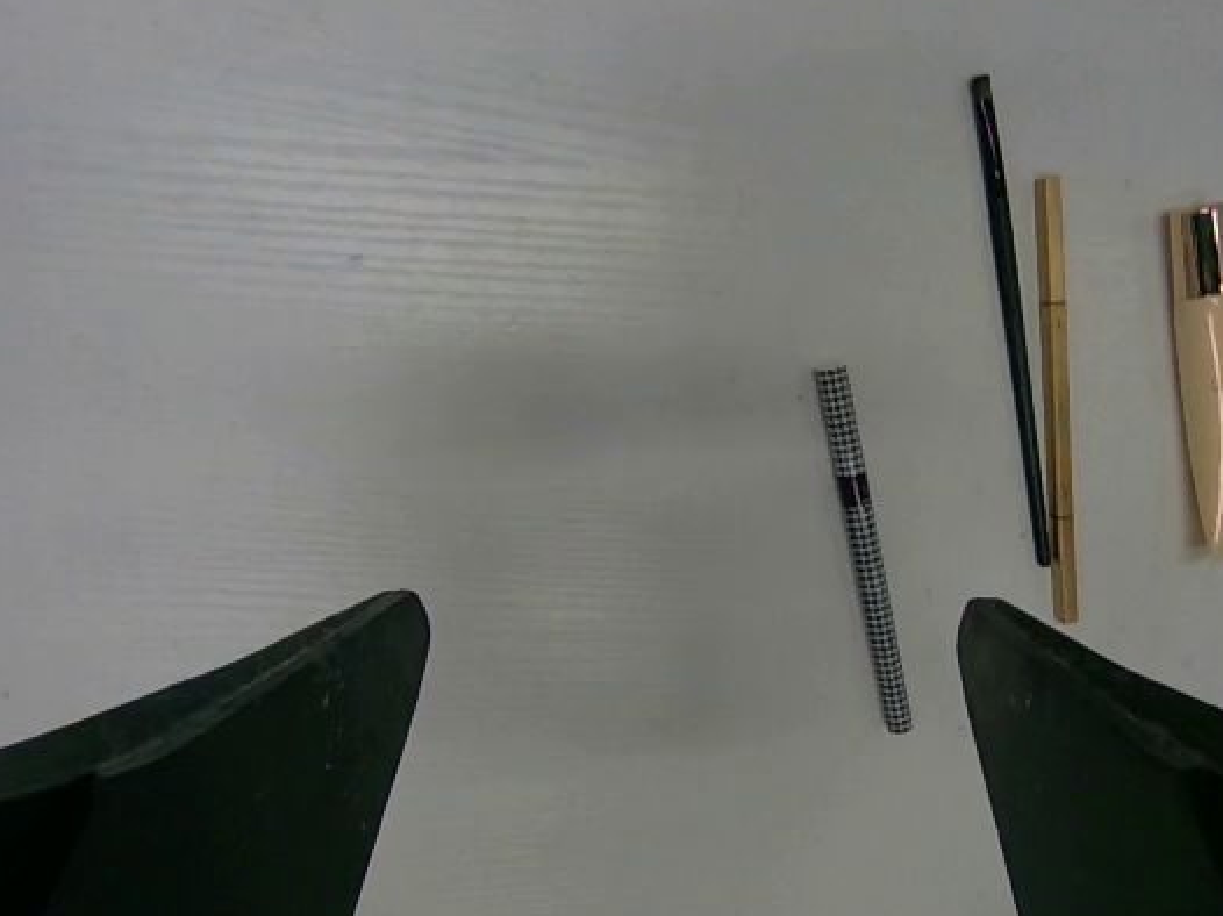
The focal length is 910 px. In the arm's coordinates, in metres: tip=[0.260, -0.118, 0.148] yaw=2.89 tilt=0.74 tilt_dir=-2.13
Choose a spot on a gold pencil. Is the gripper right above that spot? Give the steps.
Gold pencil: at (1047, 191)
Where the gripper would land: (589, 487)
Offset right in the image: about 0.146 m
Offset up in the image: about 0.092 m
Image right, in the arm's axes = (cos(yaw), sin(yaw)) = (cos(2.89), sin(2.89)) = (-0.969, 0.249)
Image up, in the arm's axes = (-sin(yaw), cos(yaw)) = (-0.249, -0.969)
Move = offset right * image right + offset up * image up = 0.146 * (-0.969, 0.249) + 0.092 * (-0.249, -0.969) = (-0.164, -0.053) m
Target = tip + move = (0.260, -0.118) + (-0.164, -0.053) = (0.096, -0.171) m
Distance to move = sqrt((-0.164)^2 + (-0.053)^2) = 0.172 m
Lined up (within 0.02 m)? 0.172 >= 0.02, so no
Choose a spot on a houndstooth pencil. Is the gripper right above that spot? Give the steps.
Houndstooth pencil: at (835, 401)
Where the gripper would land: (589, 487)
Offset right in the image: about 0.076 m
Offset up in the image: about 0.026 m
Image right, in the arm's axes = (cos(yaw), sin(yaw)) = (cos(2.89), sin(2.89)) = (-0.969, 0.249)
Image up, in the arm's axes = (-sin(yaw), cos(yaw)) = (-0.249, -0.969)
Move = offset right * image right + offset up * image up = 0.076 * (-0.969, 0.249) + 0.026 * (-0.249, -0.969) = (-0.080, -0.006) m
Target = tip + move = (0.260, -0.118) + (-0.080, -0.006) = (0.180, -0.124) m
Distance to move = sqrt((-0.080)^2 + (-0.006)^2) = 0.080 m
Lined up (within 0.02 m)? 0.080 >= 0.02, so no
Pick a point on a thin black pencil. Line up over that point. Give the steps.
Thin black pencil: at (1000, 217)
Where the gripper would land: (589, 487)
Offset right in the image: about 0.131 m
Offset up in the image: about 0.083 m
Image right, in the arm's axes = (cos(yaw), sin(yaw)) = (cos(2.89), sin(2.89)) = (-0.969, 0.249)
Image up, in the arm's axes = (-sin(yaw), cos(yaw)) = (-0.249, -0.969)
Move = offset right * image right + offset up * image up = 0.131 * (-0.969, 0.249) + 0.083 * (-0.249, -0.969) = (-0.148, -0.048) m
Target = tip + move = (0.260, -0.118) + (-0.148, -0.048) = (0.112, -0.166) m
Distance to move = sqrt((-0.148)^2 + (-0.048)^2) = 0.156 m
Already lined up (within 0.02 m)? 0.156 >= 0.02, so no
